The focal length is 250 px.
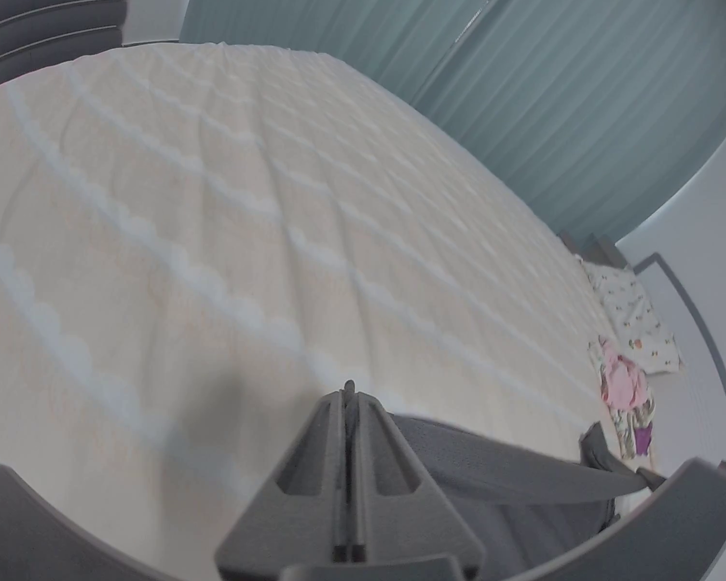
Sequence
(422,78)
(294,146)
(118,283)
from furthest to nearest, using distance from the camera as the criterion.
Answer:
(422,78) → (294,146) → (118,283)

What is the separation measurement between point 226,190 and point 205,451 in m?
0.175

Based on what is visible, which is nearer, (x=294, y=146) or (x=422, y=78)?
(x=294, y=146)

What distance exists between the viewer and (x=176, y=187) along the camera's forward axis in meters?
0.147

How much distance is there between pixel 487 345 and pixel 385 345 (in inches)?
5.44

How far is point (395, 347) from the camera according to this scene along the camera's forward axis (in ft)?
0.605

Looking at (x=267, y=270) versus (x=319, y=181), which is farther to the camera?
(x=319, y=181)

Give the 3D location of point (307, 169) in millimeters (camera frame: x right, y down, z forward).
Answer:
(-58, -126, 241)

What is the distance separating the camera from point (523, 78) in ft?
2.865

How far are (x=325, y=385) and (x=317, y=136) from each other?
0.308 m

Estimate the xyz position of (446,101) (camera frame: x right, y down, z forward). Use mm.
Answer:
(456, -971, 1067)

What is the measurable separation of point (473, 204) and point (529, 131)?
1089mm

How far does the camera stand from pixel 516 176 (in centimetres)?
124.5

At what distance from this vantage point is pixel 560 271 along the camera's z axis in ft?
2.274

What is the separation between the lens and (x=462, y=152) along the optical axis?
84.3cm

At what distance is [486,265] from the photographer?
1.161 ft

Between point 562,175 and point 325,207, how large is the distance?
1635 millimetres

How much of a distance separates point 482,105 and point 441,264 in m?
1.303

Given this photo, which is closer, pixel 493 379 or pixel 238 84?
pixel 493 379

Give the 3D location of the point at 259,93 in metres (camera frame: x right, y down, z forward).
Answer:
(-0.153, -0.292, 0.290)

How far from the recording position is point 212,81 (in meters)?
0.246

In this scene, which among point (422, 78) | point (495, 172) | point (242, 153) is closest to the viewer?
point (242, 153)

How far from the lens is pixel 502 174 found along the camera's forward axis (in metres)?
1.262
